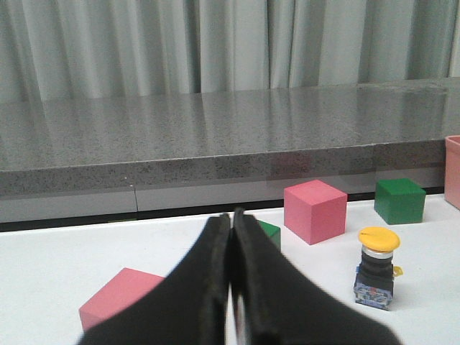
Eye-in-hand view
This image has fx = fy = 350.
1. Quick one: is the pink cube seen at (315, 205) under 5 centimeters wide?
A: No
B: Yes
A
